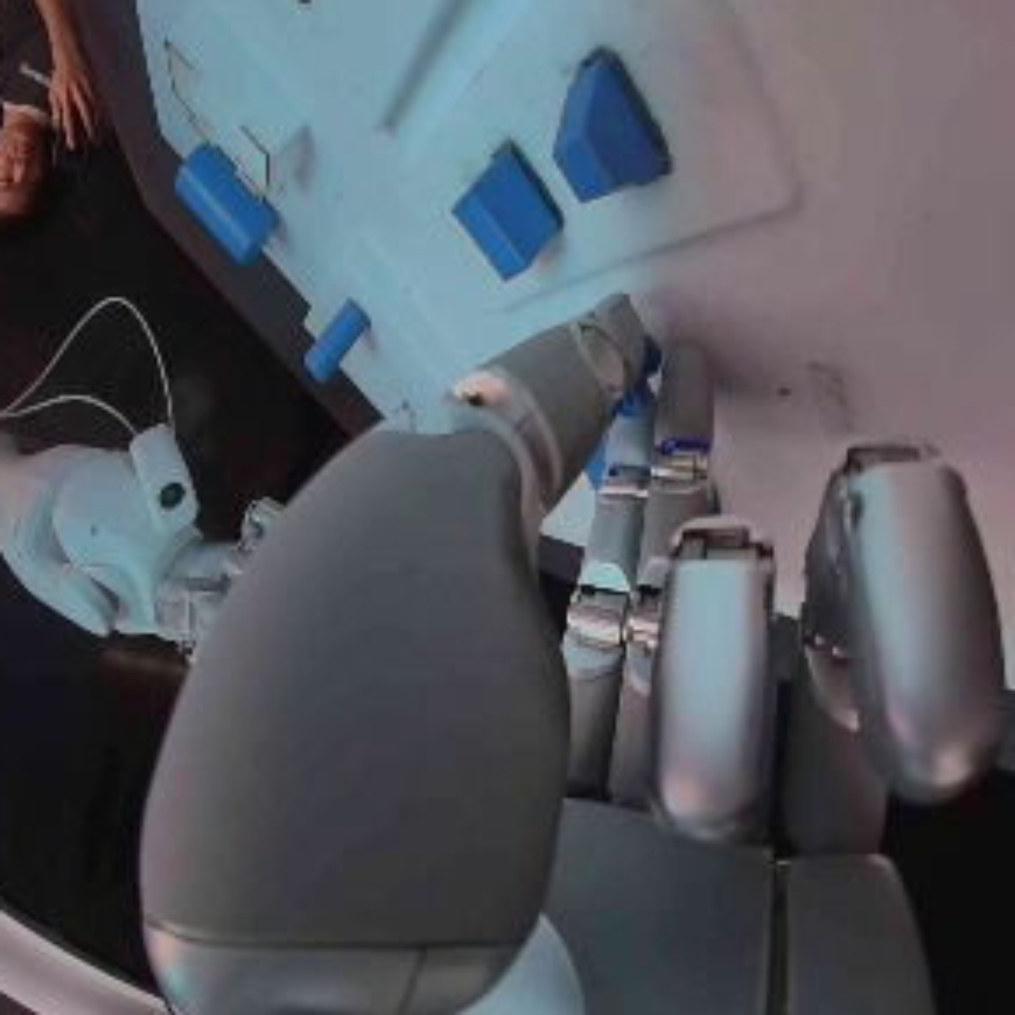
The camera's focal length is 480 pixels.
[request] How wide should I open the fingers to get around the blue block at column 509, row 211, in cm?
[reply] 2.0 cm
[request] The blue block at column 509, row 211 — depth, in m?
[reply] 0.104 m
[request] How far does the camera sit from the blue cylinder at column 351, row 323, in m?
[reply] 0.225 m
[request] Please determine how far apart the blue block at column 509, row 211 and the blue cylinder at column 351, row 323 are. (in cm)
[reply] 14.8 cm
